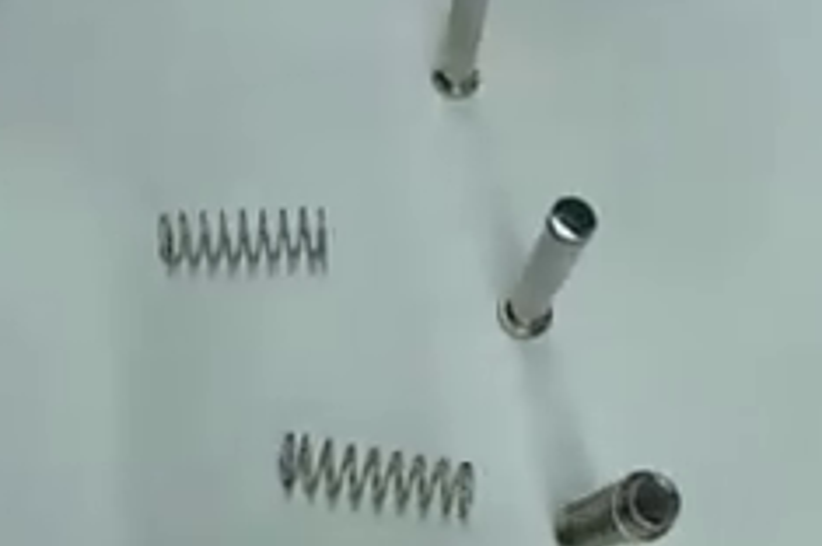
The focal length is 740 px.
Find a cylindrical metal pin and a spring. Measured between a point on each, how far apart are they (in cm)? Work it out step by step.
Cylindrical metal pin: pixel (522, 313), depth ≈ 21.4 cm
Spring: pixel (355, 470), depth ≈ 20.1 cm
Difference in the image plane ≈ 6.5 cm
Depth difference = 21.4 − 20.1 = 1.3 cm
Total distance = √(difference in the image plane² + depth difference²) = √(6.5² + 1.3²) = 6.6 cm
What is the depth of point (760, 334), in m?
0.229
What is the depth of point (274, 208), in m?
0.232
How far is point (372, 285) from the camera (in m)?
0.224
